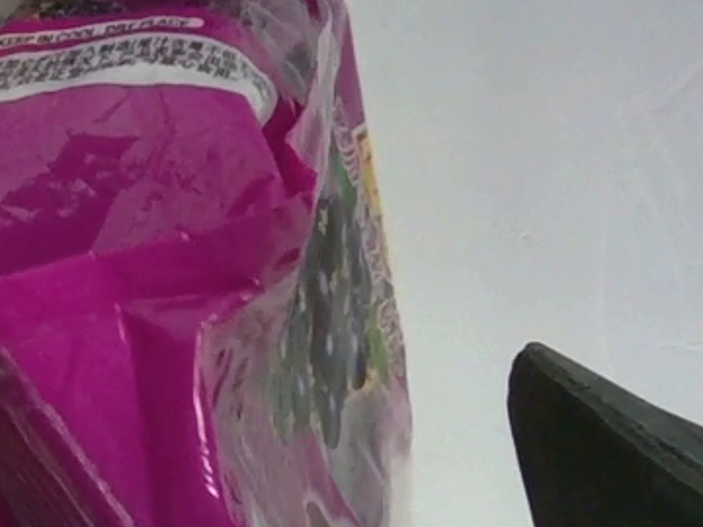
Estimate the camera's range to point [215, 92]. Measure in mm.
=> Depth: 89mm.
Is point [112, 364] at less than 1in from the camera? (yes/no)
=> No
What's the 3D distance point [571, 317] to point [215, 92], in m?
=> My estimate is 0.363m.
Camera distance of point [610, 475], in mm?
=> It's 106mm away.
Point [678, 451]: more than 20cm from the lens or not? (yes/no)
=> No
